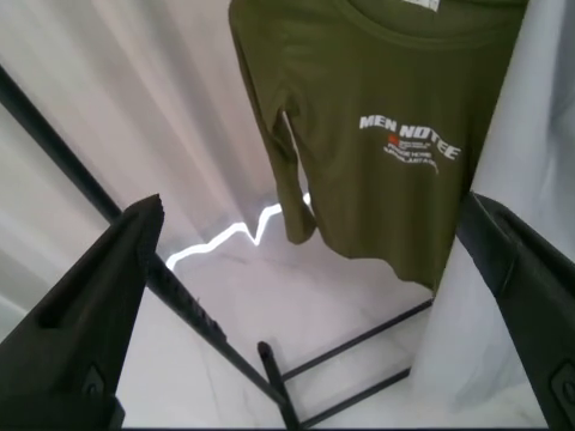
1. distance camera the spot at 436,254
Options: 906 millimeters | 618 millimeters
618 millimeters
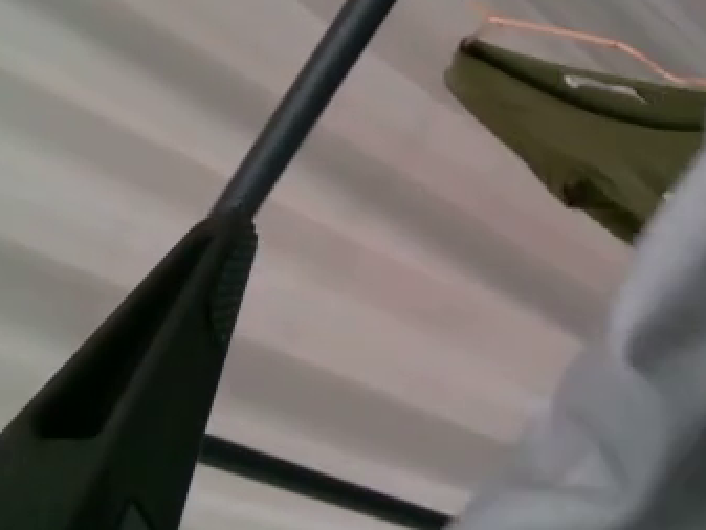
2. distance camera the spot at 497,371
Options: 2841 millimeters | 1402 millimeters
1402 millimeters
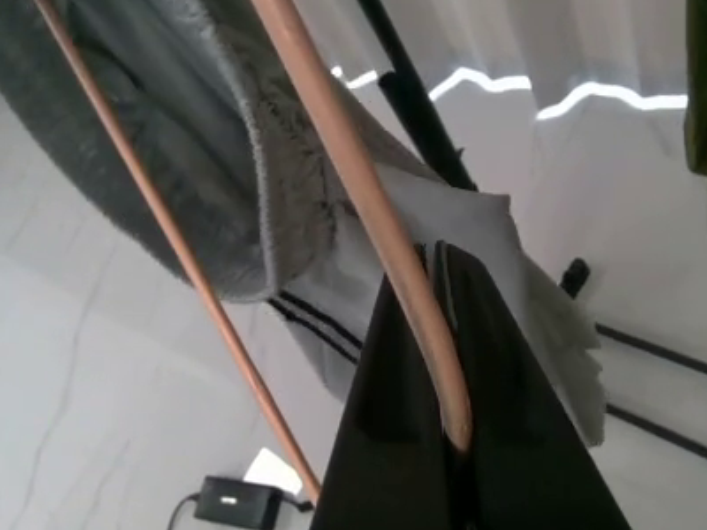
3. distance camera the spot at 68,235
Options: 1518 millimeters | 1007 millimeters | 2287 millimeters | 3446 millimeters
2287 millimeters
